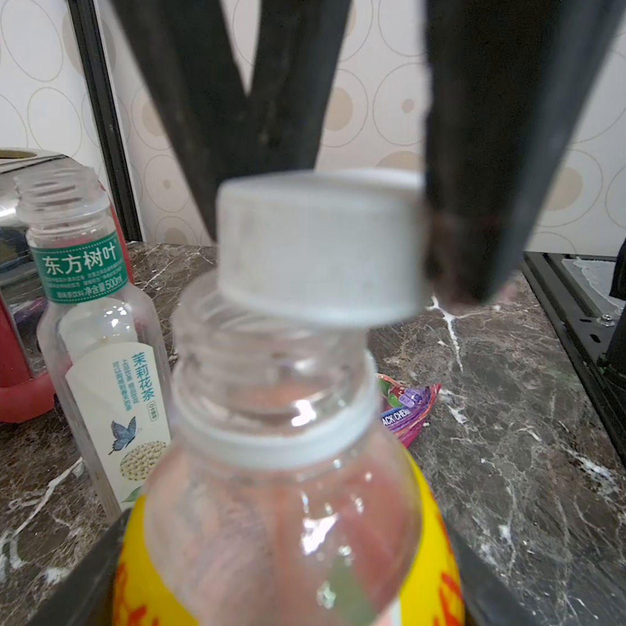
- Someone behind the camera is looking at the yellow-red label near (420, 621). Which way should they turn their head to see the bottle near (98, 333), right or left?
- left
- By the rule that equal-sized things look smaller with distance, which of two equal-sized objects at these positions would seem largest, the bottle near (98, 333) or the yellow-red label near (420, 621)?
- the yellow-red label
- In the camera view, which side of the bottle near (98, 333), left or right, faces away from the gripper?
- left
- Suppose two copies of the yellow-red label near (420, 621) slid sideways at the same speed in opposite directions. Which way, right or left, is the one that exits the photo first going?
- right
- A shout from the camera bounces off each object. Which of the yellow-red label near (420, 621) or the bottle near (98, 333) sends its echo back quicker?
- the yellow-red label
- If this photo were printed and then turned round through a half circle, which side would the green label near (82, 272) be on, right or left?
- right
